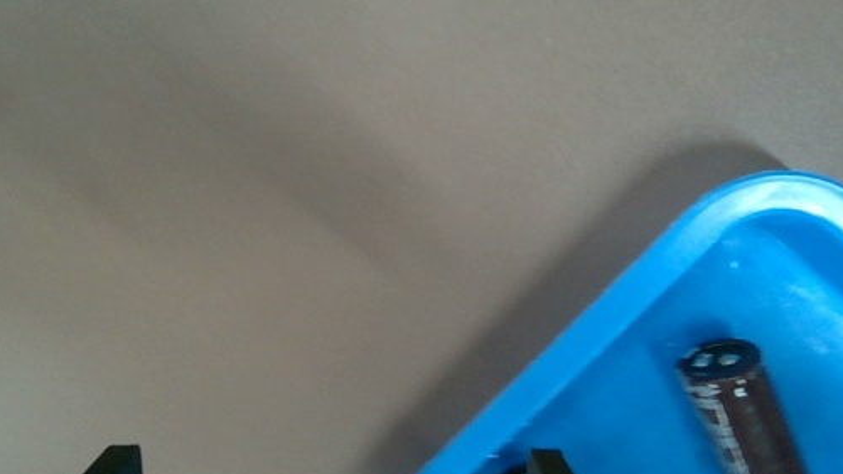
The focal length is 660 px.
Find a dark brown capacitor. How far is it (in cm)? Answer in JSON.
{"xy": [725, 377], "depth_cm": 23.0}
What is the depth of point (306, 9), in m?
0.254
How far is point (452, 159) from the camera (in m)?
0.258
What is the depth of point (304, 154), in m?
0.269
